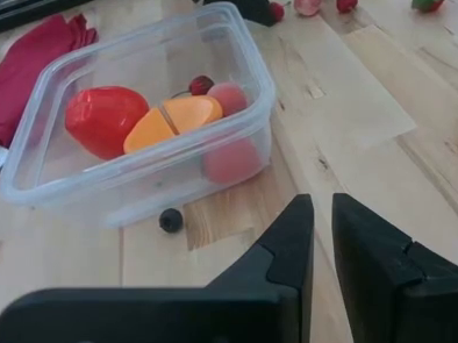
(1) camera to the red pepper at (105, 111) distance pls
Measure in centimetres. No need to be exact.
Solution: 28 cm.
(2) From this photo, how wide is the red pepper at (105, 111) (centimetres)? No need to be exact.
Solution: I'd put it at 5 cm.
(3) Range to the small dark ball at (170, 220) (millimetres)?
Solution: Roughly 248 mm from the viewpoint.
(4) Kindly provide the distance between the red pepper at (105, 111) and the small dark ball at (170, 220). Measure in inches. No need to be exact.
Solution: Roughly 4 in in a straight line.
